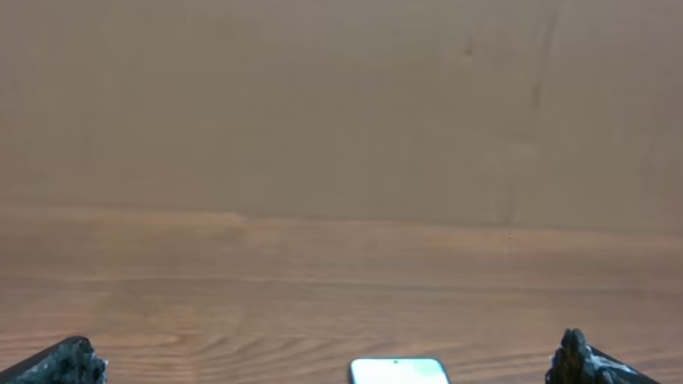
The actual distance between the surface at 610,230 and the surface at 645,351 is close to 11.6 inches.
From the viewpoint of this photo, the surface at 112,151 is 23.7 inches away.
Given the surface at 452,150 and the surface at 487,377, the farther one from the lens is the surface at 452,150.
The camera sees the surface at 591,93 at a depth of 24.6 inches.
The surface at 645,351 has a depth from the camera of 17.3 inches.
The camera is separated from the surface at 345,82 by 23.4 inches.
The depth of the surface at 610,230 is 27.4 inches.
